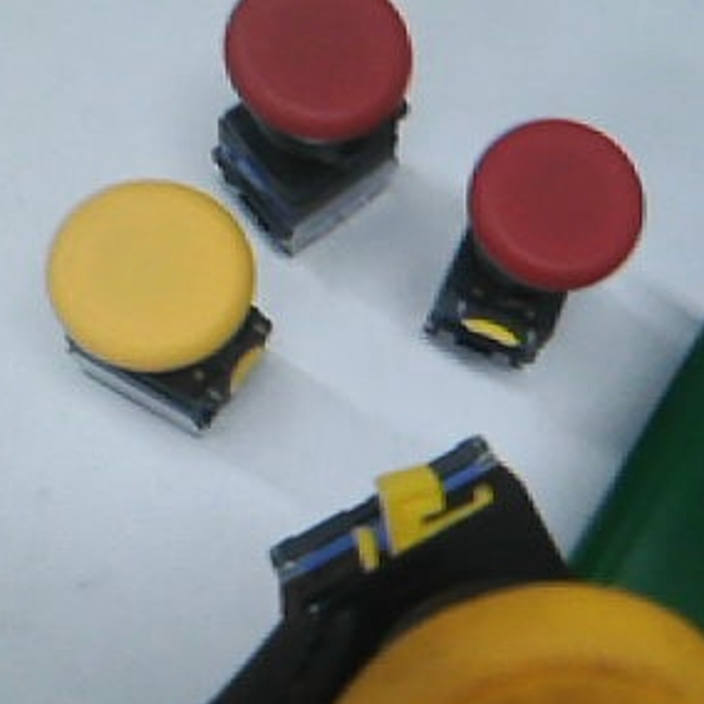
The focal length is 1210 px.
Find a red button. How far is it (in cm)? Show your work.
Location: (316, 38)
Edges: (226, 54), (410, 54)
Size in the image = 410 - 226 = 184 px
Physical size ≈ 3.7 cm
Distance from the camera = focal length * physical size / size in the image = 1210 * 3.7 / 184 = 24.3 cm
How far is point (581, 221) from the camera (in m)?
0.257
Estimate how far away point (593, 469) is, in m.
0.326
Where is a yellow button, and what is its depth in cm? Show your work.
Location: (149, 261)
Edges: (48, 276), (254, 276)
Size in the image = 254 - 48 = 206 px
Physical size ≈ 3.8 cm
Distance from the camera = focal length * physical size / size in the image = 1210 * 3.8 / 206 = 22.3 cm
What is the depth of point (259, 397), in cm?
31.1
